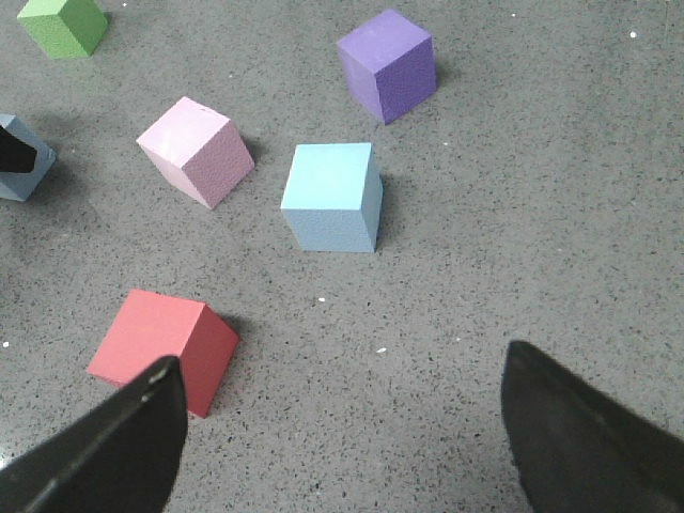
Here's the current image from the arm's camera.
Q1. What width must the gripper clear to close on the purple cube?
A1. 3.4 in

